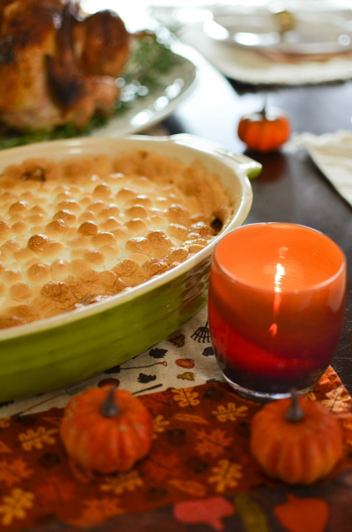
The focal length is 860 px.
Check whether the orange candle in glass near (275, 307) measures more than 6 cm from side to side. (Y/N) Answer: Y
Please check if the miniature pumpkin near (106, 429)'s width goes beyond 4 cm. (Y/N) Answer: Y
Quick one: the white plate near (156, 99) or the miniature pumpkin near (106, 429), which is farther out from the camera? Answer: It would be the white plate.
